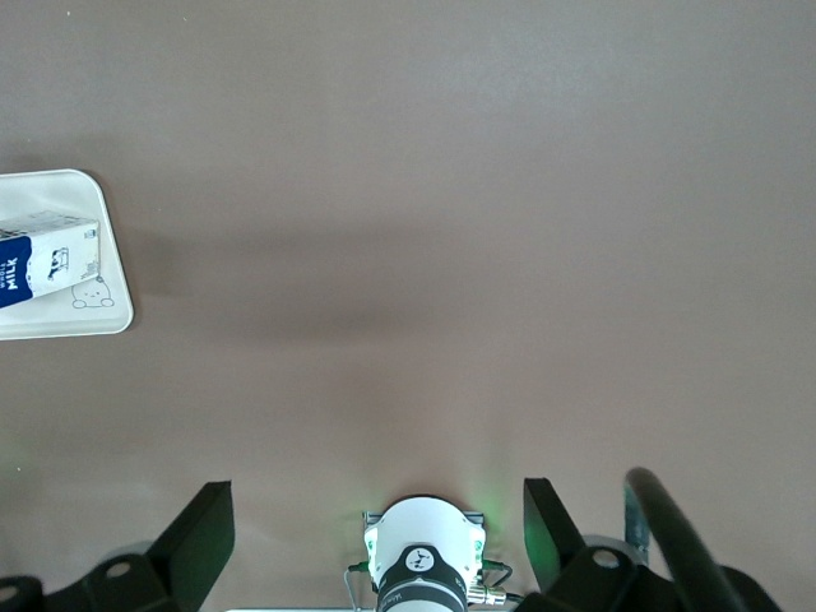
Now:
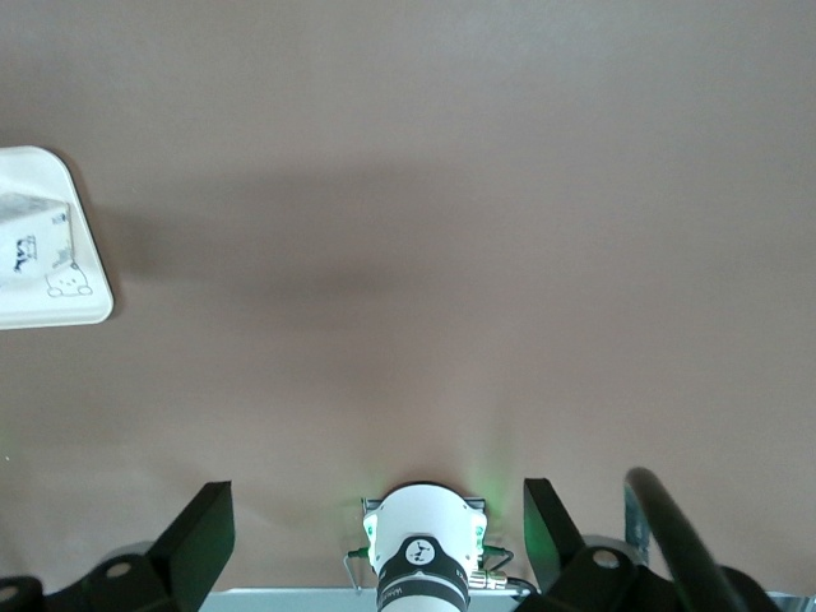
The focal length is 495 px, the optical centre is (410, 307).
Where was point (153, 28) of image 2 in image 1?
[187, 66]
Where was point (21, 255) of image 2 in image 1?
[54, 265]
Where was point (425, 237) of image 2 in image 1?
[426, 255]
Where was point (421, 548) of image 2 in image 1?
[421, 556]
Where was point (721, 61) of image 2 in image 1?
[691, 98]
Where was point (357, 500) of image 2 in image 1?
[358, 514]
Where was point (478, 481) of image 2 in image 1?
[477, 495]
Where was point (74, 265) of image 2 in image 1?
[99, 278]
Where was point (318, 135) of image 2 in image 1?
[330, 161]
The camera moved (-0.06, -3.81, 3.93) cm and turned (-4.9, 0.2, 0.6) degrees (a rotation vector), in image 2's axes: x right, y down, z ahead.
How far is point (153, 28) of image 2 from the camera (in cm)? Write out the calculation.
Same point in image 1: (187, 66)
Lens distortion: small
Corrected for the turn = (187, 66) rotated by (4.9, -0.2, -0.6) degrees = (171, 13)
Shift in x = 171 − 153 = 18 px
Pixels from centre = 171 − 410 = -239 px
Depth = (focal length × move right − pixels from centre × move ahead) / shift = (495 × (-0.06) − (-239) × 3.93) / 18 = (-29.7 − (-939.27)) / 18 = 909.57 / 18 = 50.5 cm
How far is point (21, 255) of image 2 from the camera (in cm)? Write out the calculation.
Same point in image 1: (54, 265)
Lens distortion: small
Corrected for the turn = (54, 265) rotated by (4.9, -0.2, -0.6) degrees = (47, 226)
Shift in y = 226 − 255 = -29 px
Pixels from centre = 226 − 307 = -81 px
Depth = (focal length × move down − pixels from centre × move ahead) / shift = (495 × (-3.81) − (-81) × 3.93) / (-29) = (-1885.95 − (-318.33)) / (-29) = -1567.62 / (-29) = 54.1 cm
